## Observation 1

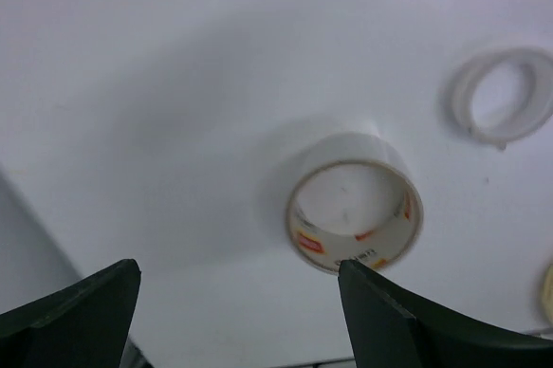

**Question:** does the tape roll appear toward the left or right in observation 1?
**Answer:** right

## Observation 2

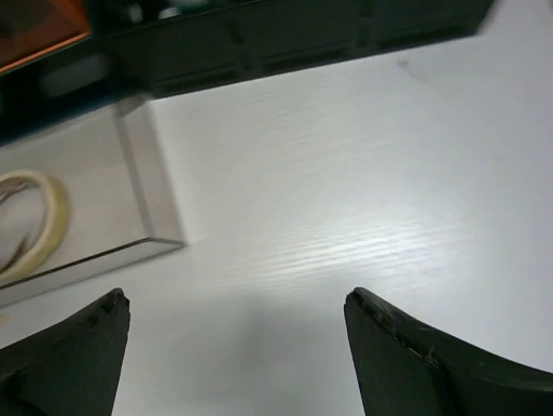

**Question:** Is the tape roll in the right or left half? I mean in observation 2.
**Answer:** left

